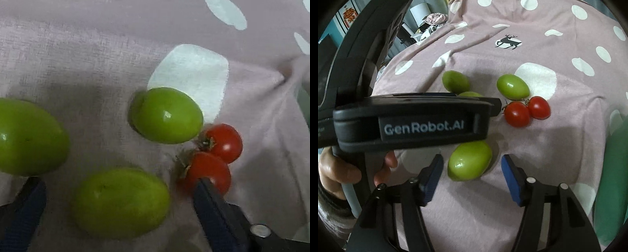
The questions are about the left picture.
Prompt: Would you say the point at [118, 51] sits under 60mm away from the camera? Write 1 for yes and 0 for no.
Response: 0

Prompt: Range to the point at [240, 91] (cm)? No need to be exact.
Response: About 20cm.

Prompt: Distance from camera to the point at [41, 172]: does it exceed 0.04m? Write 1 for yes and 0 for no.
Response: 1

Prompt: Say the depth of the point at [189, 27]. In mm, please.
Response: About 233mm.

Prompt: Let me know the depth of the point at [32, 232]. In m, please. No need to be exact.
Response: About 0.09m.

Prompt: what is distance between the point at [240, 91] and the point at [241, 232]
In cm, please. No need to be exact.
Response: About 14cm.

